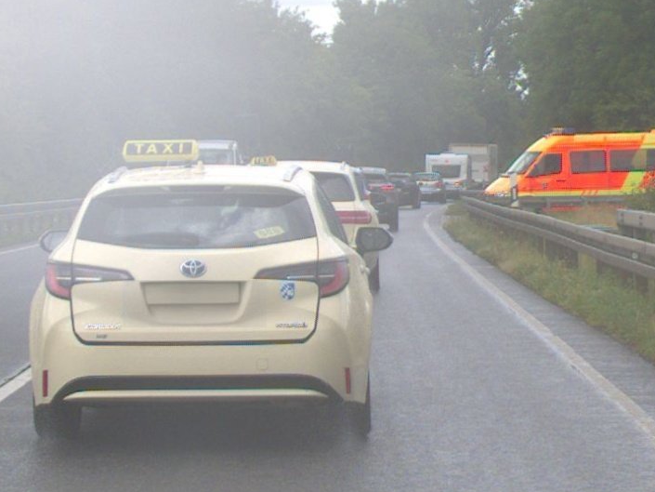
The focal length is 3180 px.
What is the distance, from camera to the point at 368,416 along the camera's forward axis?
618 inches

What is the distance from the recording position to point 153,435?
1579 centimetres

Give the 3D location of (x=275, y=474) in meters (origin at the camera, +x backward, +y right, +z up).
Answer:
(-15.10, -0.25, -1.07)

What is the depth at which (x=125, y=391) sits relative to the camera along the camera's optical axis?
15626 millimetres

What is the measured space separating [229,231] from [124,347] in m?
1.08

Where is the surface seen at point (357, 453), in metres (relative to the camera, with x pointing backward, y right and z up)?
(-15.81, 0.15, -1.02)

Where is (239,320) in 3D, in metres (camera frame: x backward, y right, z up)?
(-15.55, -0.43, -0.36)

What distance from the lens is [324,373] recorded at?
50.7 ft

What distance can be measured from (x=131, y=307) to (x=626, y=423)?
351cm

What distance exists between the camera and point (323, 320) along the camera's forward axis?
15.5m

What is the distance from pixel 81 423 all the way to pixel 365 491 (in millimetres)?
1455

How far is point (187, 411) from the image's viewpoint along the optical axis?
15514mm

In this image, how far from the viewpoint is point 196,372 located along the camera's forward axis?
50.6 feet

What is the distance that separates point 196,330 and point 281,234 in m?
0.64

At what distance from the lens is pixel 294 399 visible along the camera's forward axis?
50.7 feet

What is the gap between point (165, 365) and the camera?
15.5 m
